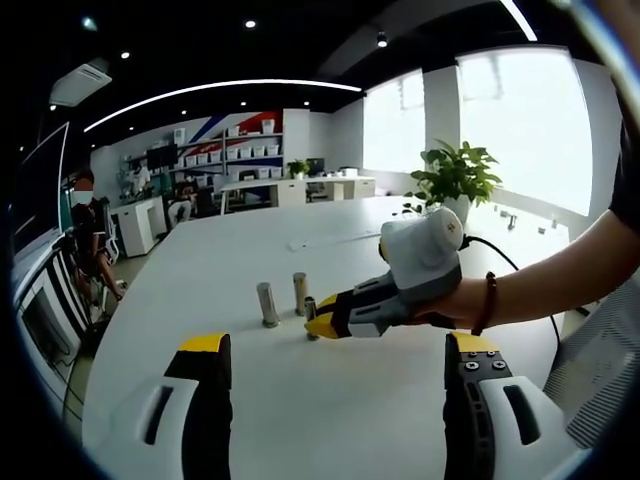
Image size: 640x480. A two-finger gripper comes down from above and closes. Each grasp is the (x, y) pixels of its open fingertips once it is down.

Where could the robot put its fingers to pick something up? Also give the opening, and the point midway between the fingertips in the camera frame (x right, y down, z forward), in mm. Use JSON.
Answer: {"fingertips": [[247, 304], [288, 305]], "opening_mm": 59, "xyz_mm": [-89, 84, 273]}

